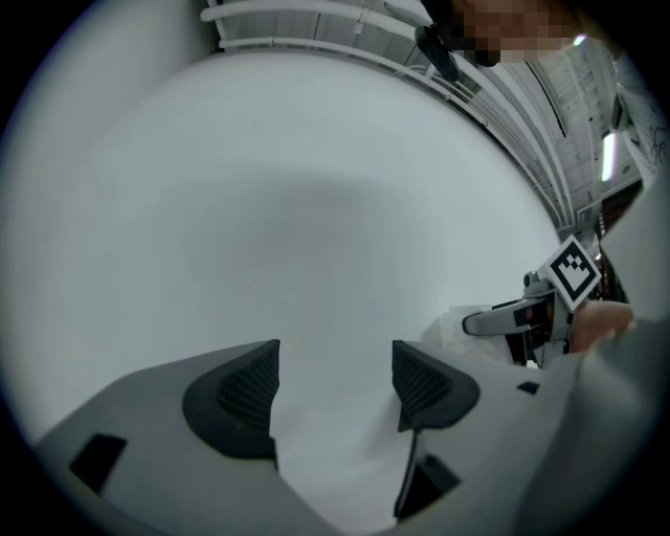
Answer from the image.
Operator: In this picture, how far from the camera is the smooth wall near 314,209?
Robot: about 195 millimetres
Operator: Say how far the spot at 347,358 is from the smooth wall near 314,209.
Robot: about 184 millimetres
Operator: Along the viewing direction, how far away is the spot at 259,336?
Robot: about 147 millimetres
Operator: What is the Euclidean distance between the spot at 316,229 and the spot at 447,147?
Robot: about 457 millimetres
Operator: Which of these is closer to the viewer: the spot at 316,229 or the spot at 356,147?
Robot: the spot at 316,229
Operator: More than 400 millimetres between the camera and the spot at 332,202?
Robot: no
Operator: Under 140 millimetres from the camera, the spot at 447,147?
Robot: no
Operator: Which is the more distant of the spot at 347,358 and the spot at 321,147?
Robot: the spot at 321,147
